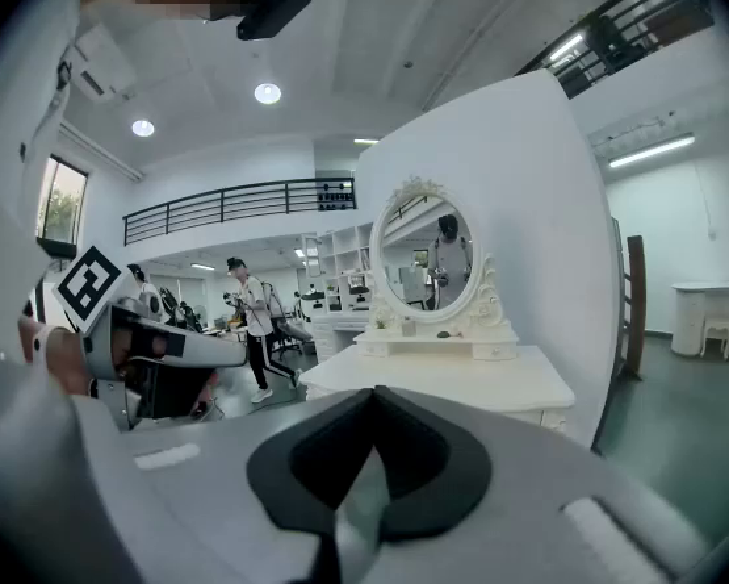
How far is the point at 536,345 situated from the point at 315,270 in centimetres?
290.9

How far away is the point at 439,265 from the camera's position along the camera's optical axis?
0.926 meters

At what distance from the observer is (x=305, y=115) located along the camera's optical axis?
154.22 inches

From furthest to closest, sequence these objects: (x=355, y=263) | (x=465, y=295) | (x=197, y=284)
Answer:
(x=197, y=284), (x=355, y=263), (x=465, y=295)

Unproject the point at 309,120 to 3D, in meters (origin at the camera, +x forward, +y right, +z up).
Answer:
(4.045, -1.468, 4.431)

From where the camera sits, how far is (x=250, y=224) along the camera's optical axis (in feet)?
13.875

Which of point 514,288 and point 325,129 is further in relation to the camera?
point 325,129

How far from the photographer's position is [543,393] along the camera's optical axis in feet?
1.295

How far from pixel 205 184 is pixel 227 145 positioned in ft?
3.949

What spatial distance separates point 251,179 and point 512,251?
5527 millimetres

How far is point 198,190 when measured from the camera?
3.734 meters

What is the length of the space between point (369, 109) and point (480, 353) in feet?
20.300

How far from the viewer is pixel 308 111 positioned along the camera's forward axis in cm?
385.6

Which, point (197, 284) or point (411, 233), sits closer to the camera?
point (411, 233)

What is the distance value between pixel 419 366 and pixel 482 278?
46.4cm

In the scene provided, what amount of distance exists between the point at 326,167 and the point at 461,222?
518.4 centimetres

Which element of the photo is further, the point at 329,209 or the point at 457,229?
the point at 329,209

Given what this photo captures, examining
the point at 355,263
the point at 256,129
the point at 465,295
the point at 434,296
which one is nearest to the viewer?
the point at 465,295

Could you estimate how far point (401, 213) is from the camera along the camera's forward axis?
38.29 inches

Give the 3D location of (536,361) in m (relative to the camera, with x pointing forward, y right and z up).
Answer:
(0.574, 0.643, -0.264)

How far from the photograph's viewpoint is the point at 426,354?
885 mm

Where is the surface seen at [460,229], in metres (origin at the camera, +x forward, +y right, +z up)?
(0.841, 0.448, 0.292)

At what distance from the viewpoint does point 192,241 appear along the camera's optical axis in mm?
3828
